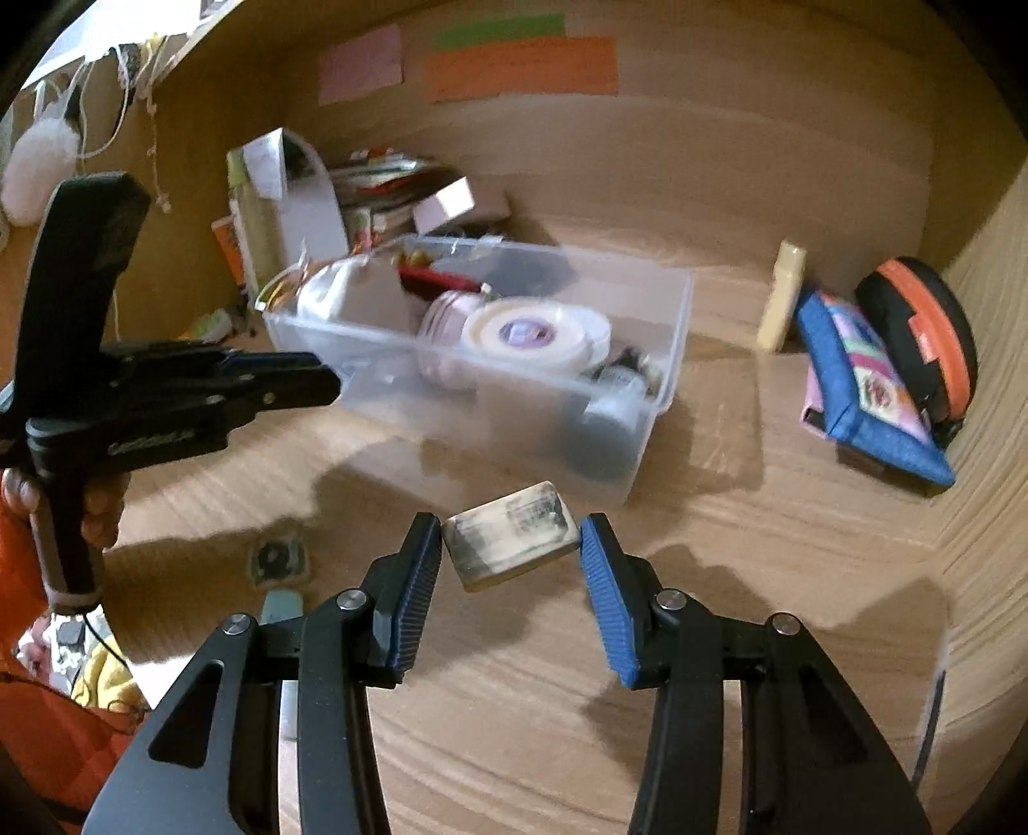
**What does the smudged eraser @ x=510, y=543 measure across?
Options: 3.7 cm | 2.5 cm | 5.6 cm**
2.5 cm

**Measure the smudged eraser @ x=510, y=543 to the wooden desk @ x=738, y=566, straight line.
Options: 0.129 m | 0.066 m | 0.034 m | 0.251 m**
0.129 m

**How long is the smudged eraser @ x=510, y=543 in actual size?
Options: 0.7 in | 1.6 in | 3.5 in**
1.6 in

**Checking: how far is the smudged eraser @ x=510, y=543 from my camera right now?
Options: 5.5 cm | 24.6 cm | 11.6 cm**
11.6 cm

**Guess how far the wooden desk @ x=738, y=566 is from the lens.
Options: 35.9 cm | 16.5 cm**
16.5 cm

